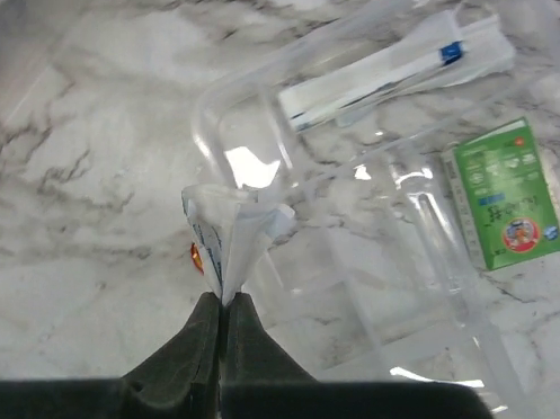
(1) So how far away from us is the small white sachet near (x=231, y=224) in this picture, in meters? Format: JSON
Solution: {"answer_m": 0.136}
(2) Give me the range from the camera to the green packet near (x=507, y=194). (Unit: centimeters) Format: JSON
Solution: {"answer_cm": 18.8}
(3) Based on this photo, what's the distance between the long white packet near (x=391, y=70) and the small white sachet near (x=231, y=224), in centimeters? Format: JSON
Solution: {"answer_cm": 11.5}
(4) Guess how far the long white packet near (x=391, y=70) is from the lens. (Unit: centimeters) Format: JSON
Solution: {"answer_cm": 19.4}
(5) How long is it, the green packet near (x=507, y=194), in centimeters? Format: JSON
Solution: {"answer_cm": 5.8}
